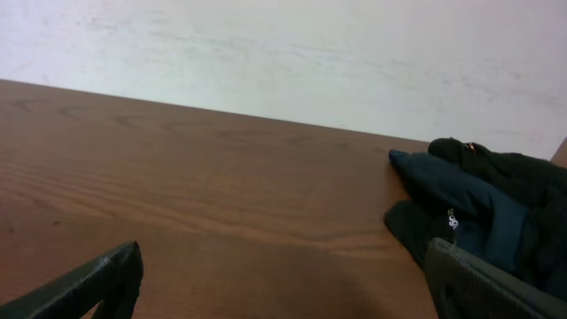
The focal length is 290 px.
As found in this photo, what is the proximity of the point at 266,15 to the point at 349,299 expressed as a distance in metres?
0.467

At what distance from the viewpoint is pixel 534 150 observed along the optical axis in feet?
1.923

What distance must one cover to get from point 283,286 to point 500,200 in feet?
0.751

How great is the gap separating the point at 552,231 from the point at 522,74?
1.334 feet

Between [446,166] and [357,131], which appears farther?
[357,131]

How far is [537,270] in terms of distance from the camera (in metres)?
0.240

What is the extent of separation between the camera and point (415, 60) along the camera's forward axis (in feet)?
1.724

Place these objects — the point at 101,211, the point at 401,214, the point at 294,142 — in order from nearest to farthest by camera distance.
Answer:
1. the point at 101,211
2. the point at 401,214
3. the point at 294,142

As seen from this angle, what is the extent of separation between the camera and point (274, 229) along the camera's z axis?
1.113ft

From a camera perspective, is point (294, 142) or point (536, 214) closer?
point (536, 214)

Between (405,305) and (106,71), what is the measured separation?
0.659m

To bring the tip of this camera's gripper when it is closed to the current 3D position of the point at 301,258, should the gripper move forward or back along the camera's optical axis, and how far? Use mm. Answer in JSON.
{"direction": "forward", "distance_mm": 212}

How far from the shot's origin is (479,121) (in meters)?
0.568

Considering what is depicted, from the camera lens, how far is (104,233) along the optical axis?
0.303m

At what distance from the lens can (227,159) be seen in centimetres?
45.9

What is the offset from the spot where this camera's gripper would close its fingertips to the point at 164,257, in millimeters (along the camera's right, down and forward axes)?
(-117, 65, 192)

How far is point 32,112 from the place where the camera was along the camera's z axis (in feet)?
1.680

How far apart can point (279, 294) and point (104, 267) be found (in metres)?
0.219

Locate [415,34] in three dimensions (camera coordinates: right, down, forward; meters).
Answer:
(0.239, -0.219, 0.504)

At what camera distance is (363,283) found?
0.288 meters

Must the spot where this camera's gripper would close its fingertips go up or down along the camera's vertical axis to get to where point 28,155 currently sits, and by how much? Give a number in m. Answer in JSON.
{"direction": "up", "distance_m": 0.039}

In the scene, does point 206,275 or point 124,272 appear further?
point 206,275

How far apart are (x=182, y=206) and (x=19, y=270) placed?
0.155m

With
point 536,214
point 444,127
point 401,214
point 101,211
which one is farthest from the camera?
point 444,127

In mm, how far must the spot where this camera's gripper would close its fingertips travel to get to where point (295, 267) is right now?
215

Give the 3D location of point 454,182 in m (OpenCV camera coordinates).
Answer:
(0.195, 0.028, 0.321)

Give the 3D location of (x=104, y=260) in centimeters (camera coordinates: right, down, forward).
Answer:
(-4.8, 2.8, 7.8)
